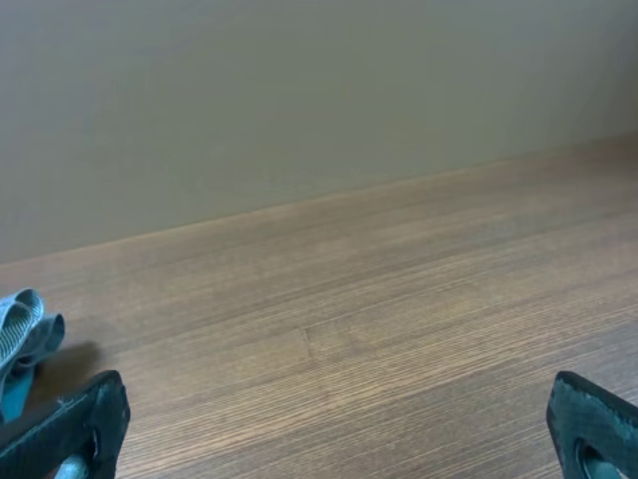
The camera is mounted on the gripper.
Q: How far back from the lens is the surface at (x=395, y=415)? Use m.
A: 0.298
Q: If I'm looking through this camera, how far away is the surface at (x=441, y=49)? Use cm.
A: 58.9
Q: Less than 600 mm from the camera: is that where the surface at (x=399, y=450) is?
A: Yes.
